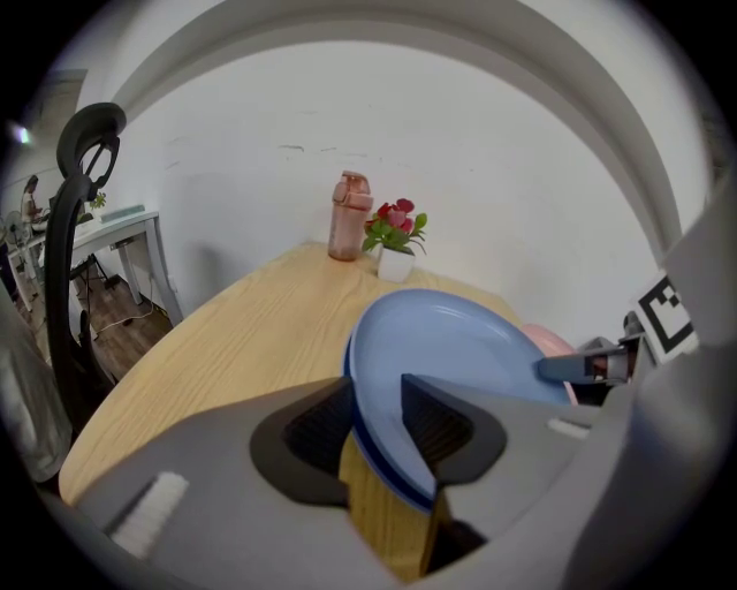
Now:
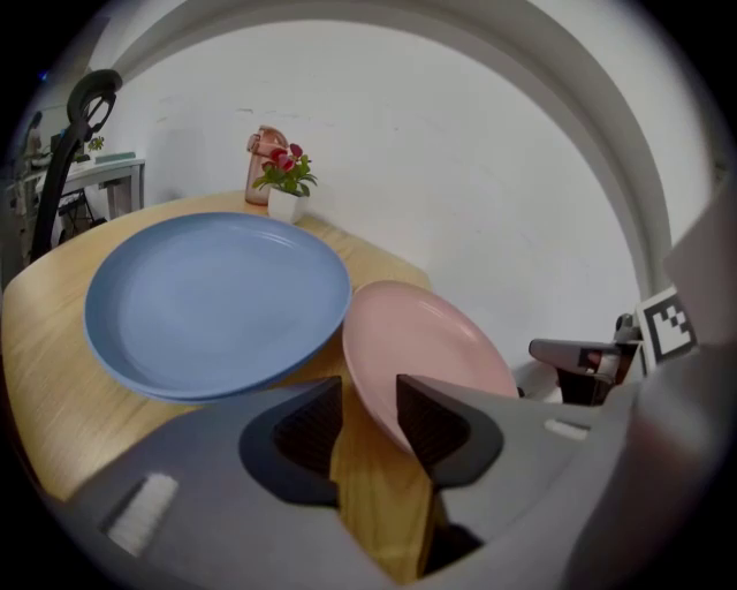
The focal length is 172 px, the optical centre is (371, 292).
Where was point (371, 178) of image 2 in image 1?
[453, 220]
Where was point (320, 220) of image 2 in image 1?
hidden
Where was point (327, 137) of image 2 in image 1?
[405, 180]
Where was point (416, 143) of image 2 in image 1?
[489, 183]
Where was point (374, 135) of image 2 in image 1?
[453, 177]
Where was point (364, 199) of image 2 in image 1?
[448, 241]
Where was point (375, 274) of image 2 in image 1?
hidden
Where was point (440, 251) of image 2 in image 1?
[512, 277]
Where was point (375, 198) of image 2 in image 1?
[458, 239]
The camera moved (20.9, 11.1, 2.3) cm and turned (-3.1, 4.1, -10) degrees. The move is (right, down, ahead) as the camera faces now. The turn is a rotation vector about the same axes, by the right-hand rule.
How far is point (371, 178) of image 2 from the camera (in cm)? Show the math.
Match in image 1: (453, 220)
Lens distortion: too large to triangulate
Estimated depth ~ 37.7 cm
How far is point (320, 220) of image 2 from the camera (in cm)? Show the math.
Match in image 1: hidden, so can't triangulate
Estimated depth ~ 43.5 cm
